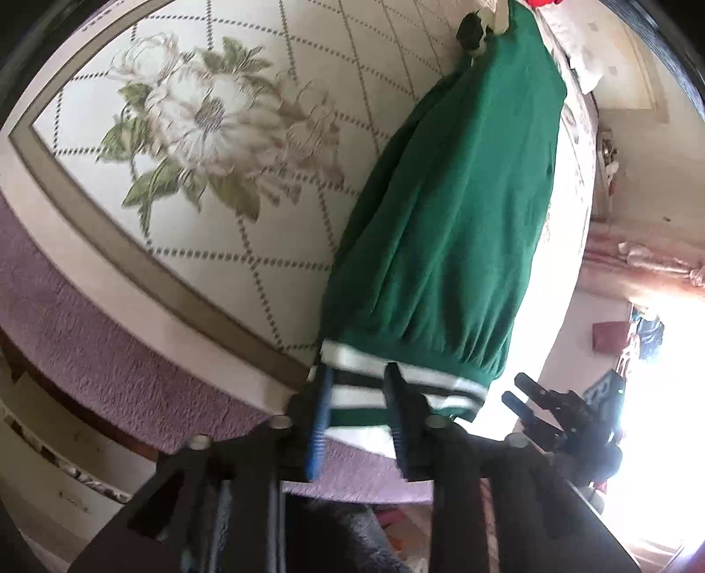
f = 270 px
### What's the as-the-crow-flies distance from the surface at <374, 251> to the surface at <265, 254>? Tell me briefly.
About 55 mm apart.

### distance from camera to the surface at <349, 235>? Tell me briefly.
Estimated at 147 mm.

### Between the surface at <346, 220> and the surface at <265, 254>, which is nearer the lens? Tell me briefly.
The surface at <265, 254>, I think.

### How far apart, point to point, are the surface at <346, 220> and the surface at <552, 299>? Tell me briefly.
The distance is about 458 mm.

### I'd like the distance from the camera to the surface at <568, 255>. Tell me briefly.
Roughly 441 mm from the viewpoint.

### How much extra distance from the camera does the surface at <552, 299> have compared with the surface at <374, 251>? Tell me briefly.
Roughly 271 mm.

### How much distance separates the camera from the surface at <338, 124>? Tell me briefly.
The surface at <338, 124> sits about 129 mm away.

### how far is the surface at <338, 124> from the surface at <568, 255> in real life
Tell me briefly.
Looks like 561 mm.

